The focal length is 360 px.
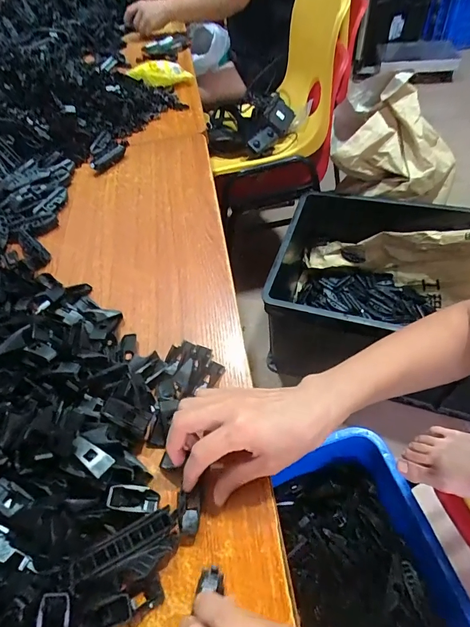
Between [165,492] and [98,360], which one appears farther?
[98,360]

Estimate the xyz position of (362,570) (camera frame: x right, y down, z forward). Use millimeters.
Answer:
(197, 395, 555)

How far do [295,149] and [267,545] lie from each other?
0.915m

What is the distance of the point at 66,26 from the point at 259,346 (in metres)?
1.083

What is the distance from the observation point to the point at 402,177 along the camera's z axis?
3.051ft

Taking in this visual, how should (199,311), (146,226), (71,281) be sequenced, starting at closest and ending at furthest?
1. (199,311)
2. (71,281)
3. (146,226)

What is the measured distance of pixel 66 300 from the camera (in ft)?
1.412

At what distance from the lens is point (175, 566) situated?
0.270 metres

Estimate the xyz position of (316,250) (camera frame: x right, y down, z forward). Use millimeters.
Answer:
(245, -188, 1082)

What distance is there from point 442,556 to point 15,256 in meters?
0.718

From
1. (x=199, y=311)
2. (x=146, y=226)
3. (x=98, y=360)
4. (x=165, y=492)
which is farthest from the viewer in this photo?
(x=146, y=226)

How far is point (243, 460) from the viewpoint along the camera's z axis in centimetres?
28.1

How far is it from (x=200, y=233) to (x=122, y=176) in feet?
0.705

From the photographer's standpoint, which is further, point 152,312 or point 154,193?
point 154,193

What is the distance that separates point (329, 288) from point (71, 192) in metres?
0.720

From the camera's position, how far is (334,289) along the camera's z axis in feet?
3.407

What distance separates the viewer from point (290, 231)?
2.848 ft

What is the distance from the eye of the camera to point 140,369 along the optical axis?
35.9 centimetres

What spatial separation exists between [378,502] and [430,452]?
197 mm

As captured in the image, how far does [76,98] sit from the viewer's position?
0.668 m

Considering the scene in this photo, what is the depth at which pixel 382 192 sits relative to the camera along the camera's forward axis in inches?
37.38

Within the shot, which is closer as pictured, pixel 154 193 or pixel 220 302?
pixel 220 302

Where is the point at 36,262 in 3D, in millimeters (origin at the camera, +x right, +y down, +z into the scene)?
(-266, -68, 482)
